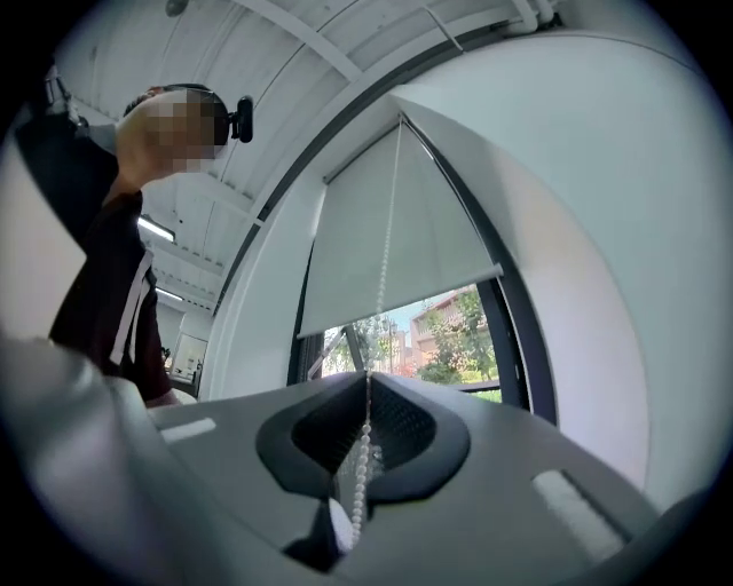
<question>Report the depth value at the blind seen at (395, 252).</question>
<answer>Approx. 50.2 centimeters.</answer>
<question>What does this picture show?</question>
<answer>A fisheye view shows a gripper at a beaded cord hanging in front of a partly lowered roller shade, with a person standing on the left.</answer>
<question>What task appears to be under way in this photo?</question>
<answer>The gripper seems to be grasping or pulling a beaded cord to adjust a roller shade.</answer>
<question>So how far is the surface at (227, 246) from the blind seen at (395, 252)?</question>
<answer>Approx. 289.7 centimeters.</answer>
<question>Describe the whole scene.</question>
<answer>In a bright indoor space with white walls and a white ceiling with exposed beams, a pale roller shade is partly lowered, with greenery and buildings visible outside below it. A beaded cord runs down to a grey and black gripper in the foreground. On the left stands a person in dark clothing with a blurred face and a black device worn on the head.</answer>
